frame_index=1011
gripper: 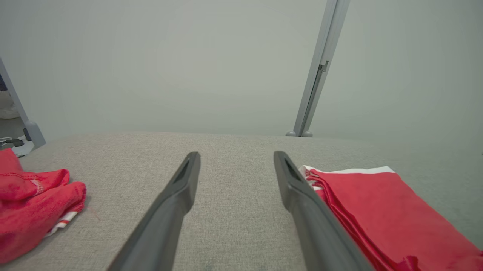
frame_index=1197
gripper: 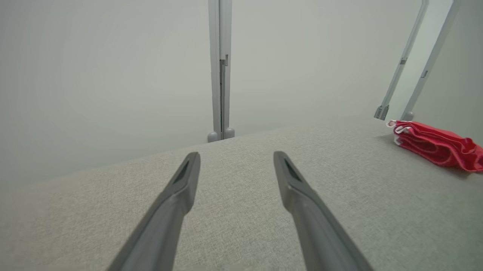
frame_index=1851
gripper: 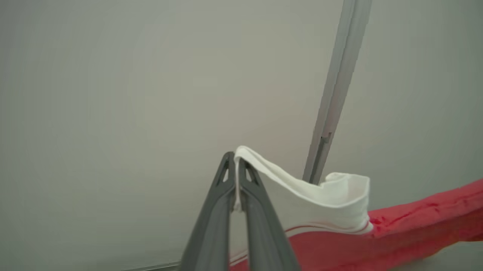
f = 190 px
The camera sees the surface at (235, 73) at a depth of 331 millimetres.
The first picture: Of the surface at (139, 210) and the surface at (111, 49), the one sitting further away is the surface at (111, 49).
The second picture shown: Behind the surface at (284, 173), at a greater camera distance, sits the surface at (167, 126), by 522 millimetres.
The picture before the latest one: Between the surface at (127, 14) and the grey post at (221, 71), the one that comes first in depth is the surface at (127, 14).
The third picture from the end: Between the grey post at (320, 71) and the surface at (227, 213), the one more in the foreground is the surface at (227, 213).
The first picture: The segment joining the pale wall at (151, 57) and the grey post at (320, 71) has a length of 549 millimetres.
